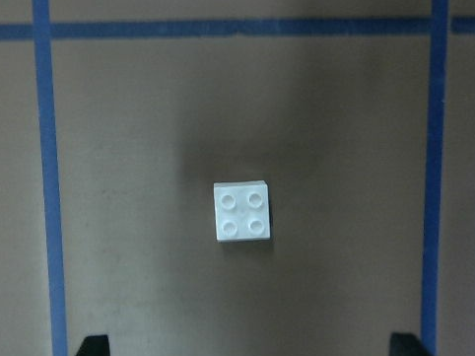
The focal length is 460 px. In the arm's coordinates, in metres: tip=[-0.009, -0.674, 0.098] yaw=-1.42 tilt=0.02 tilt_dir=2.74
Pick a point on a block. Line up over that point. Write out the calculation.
Block: at (240, 202)
Spot straight below the gripper: (239, 249)
Gap right in the image: about 0.001 m
Gap up in the image: about 0.029 m
Image right, in the arm's axes = (cos(yaw), sin(yaw)) = (cos(-1.42), sin(-1.42)) = (0.150, -0.989)
Image up, in the arm's axes = (-sin(yaw), cos(yaw)) = (0.989, 0.150)
Move = gap right * image right + gap up * image up = 0.001 * (0.150, -0.989) + 0.029 * (0.989, 0.150) = (0.029, 0.003) m
New position = tip + move = (-0.009, -0.674) + (0.029, 0.003) = (0.020, -0.671) m
Distance to move = sqrt(0.029^2 + 0.003^2) = 0.029 m
Lined up before moving (within 0.02 m)? 0.029 >= 0.02, so no
